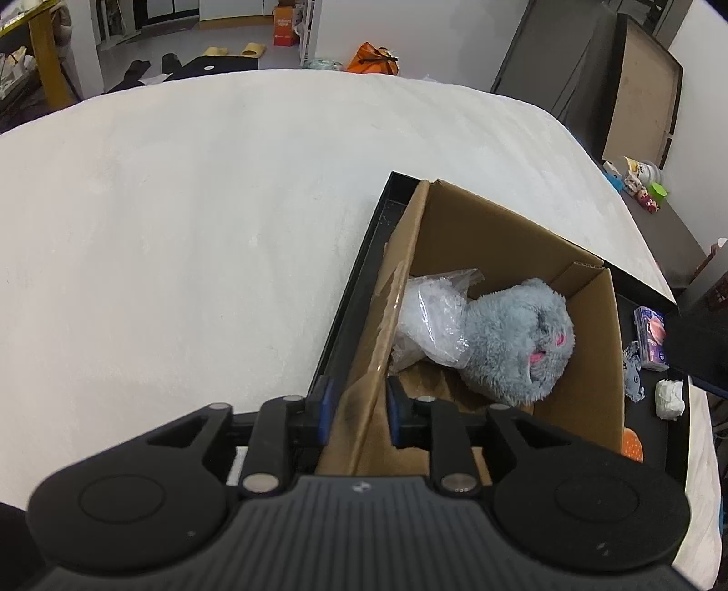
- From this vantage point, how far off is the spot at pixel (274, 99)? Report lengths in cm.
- The spot at pixel (274, 99) sits about 39.8 cm away.
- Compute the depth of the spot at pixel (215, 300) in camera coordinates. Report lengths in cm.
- About 24.2 cm.
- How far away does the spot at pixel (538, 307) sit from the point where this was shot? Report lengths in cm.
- It's 19.1 cm away.
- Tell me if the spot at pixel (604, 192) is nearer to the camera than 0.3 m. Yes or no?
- no
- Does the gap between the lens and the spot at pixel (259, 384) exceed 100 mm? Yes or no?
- yes
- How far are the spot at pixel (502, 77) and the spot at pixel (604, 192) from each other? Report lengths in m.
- Somewhere around 1.307 m.
